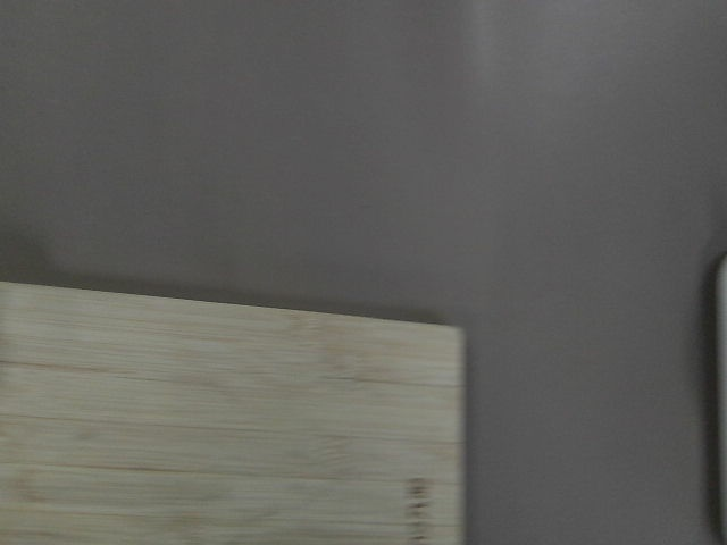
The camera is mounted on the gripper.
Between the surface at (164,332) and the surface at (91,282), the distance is 51 mm.
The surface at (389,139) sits 317 mm from the camera.
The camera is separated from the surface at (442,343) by 302 mm.
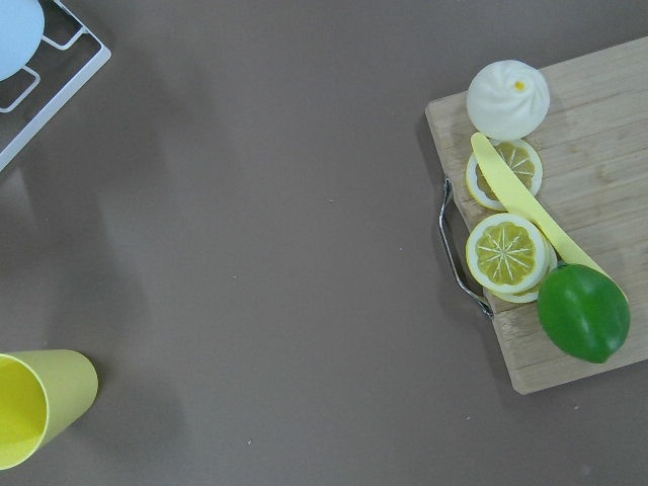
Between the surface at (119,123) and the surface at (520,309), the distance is 366 mm.
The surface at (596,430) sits 367 mm from the camera.
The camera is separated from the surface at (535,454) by 369 mm.
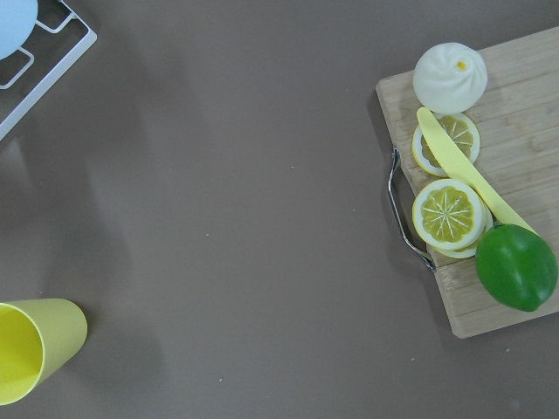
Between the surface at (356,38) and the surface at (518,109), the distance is 160 mm.
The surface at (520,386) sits 360 mm from the camera.
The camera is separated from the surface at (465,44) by 382 mm.
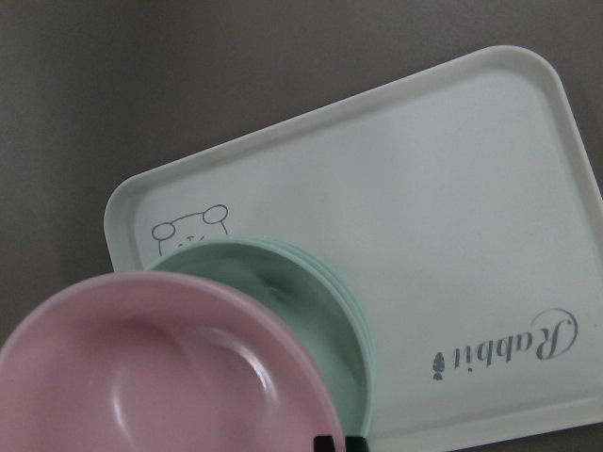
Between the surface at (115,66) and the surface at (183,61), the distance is 56 mm.
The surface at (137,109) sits 320 mm from the camera.
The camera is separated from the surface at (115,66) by 325 mm.
